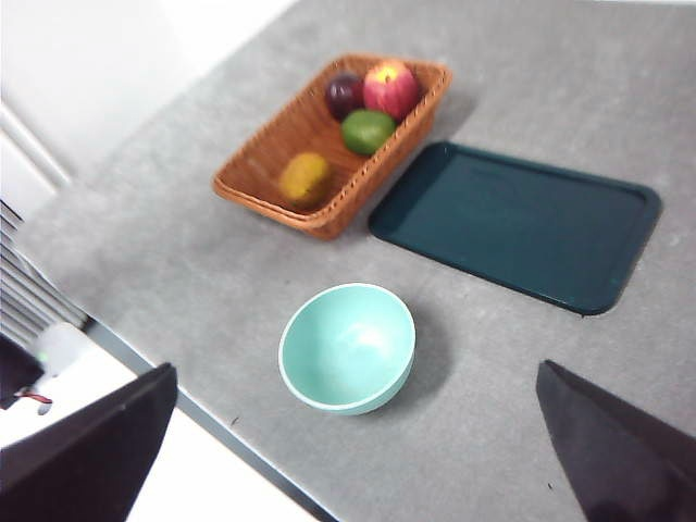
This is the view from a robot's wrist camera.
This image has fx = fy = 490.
> For this image, determine the depth of the dark purple fruit at 345,95. Measure in cm. Format: JSON
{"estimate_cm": 63.7}
> The red apple at 392,88 is how far from the camera in cm? Format: JSON
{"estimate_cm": 59.9}
> Is it the dark green tray at 517,223 or the green fruit at 369,131 that's closer to the camera? Format: JSON
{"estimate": "dark green tray"}
> Work out whether the wicker basket at 256,175 or the mint-green bowl at 348,348 is the more distant one. Format: JSON
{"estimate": "wicker basket"}
> At what distance from the camera does the yellowish fruit at 306,177 appear in cm? Format: JSON
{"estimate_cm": 57.0}
> If you measured from the camera, would the spot at 509,378 or the spot at 94,227 be closer? Format: JSON
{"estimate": "spot at 509,378"}
> Depth reading at the spot at 33,177 in cm? Format: JSON
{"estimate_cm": 137.7}
